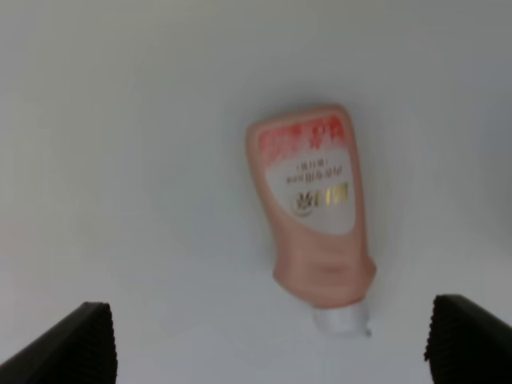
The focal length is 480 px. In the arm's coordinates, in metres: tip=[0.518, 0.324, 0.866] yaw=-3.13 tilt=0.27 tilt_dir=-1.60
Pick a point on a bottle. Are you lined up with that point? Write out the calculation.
Bottle: at (302, 158)
Spot straight below the gripper: (262, 218)
Error right in the image ≈ 0.018 m
Error up in the image ≈ 0.034 m
Image right, in the arm's axes = (cos(yaw), sin(yaw)) = (cos(-3.13), sin(-3.13)) = (-1.000, -0.012)
Image up, in the arm's axes = (-sin(yaw), cos(yaw)) = (0.012, -1.000)
Move = error right × image right + error up × image up = 0.018 × (-1.000, -0.012) + 0.034 × (0.012, -1.000) = (-0.018, -0.034) m
Goal = tip + move = (0.518, 0.324) + (-0.018, -0.034) = (0.500, 0.290) m
Distance to move = √((-0.018)² + (-0.034)²) = 0.038 m
Lined up (within 0.02 m)? 0.038 ≥ 0.02, so no
